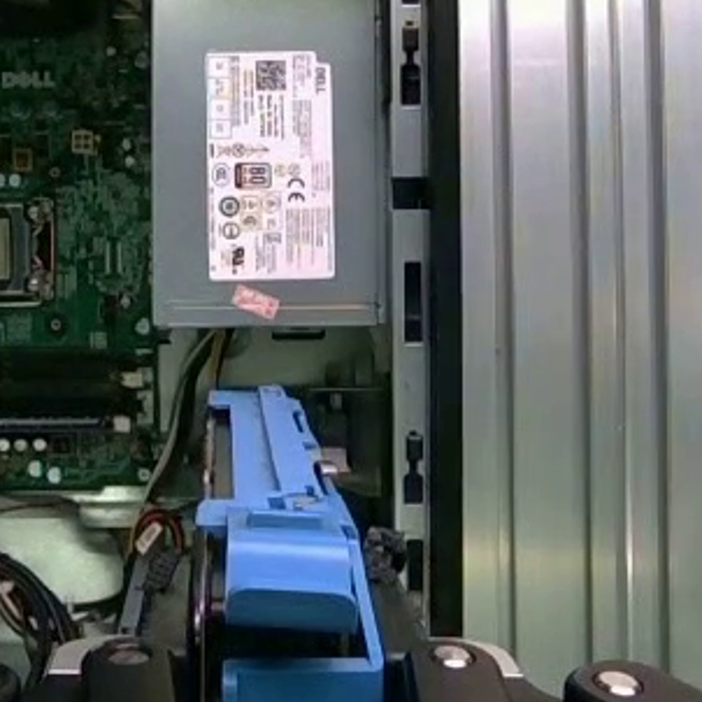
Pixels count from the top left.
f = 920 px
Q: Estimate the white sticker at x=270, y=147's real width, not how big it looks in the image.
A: Roughly 4.2 cm.
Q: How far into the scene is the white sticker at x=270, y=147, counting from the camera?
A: I'd estimate 31.2 cm.
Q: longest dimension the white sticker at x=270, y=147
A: I'd say 7.6 cm.
